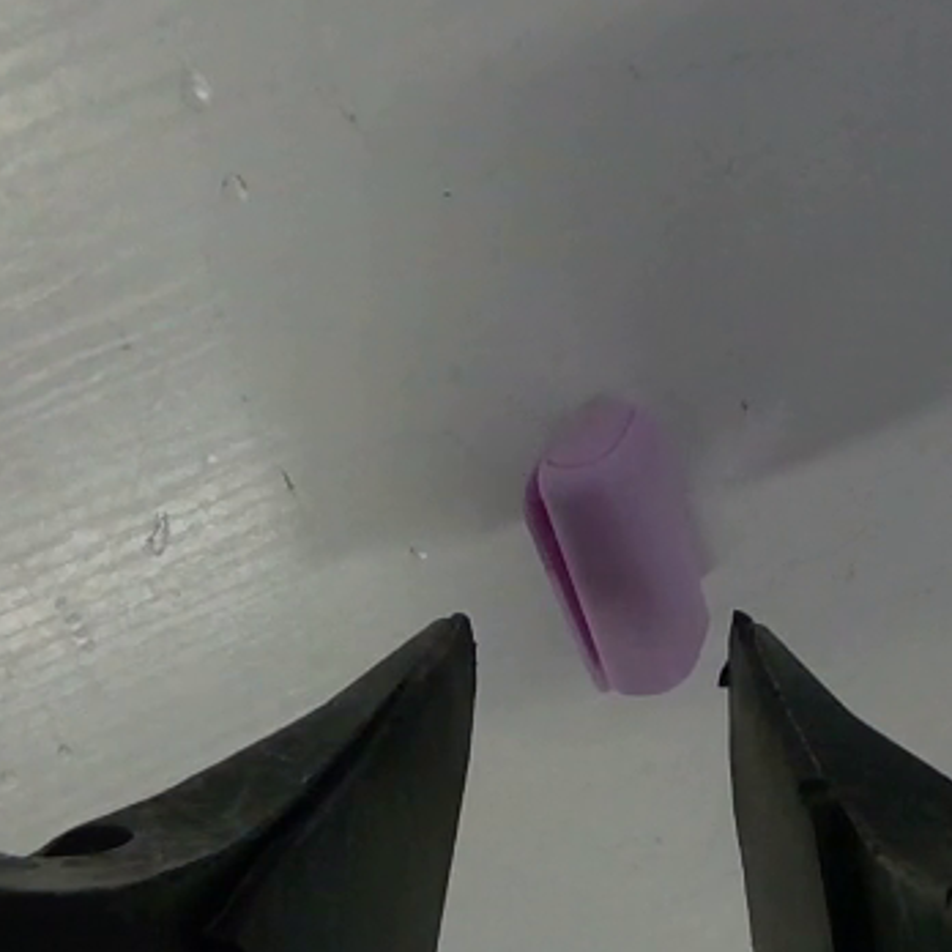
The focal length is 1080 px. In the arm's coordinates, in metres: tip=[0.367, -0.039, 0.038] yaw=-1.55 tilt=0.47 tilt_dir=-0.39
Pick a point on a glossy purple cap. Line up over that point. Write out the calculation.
Glossy purple cap: pixel (608, 507)
Going straight down, the gripper lands at: (585, 607)
Error right in the picture ≈ 0.004 m
Error up in the picture ≈ 0.016 m
Picture right, in the arm's axes = (cos(yaw), sin(yaw)) = (cos(-1.55), sin(-1.55)) = (0.021, -1.000)
Picture up, in the arm's axes = (-sin(yaw), cos(yaw)) = (1.000, 0.021)
Move = error right * picture right + error up * picture up = 0.004 * (0.021, -1.000) + 0.016 * (1.000, 0.021) = (0.016, -0.004) m
Goal = tip + move = (0.367, -0.039) + (0.016, -0.004) = (0.383, -0.043) m
Length of the move = sqrt(0.016^2 + (-0.004)^2) = 0.016 m
Lined up to begin with (within 0.02 m)? 0.016 < 0.02, so yes
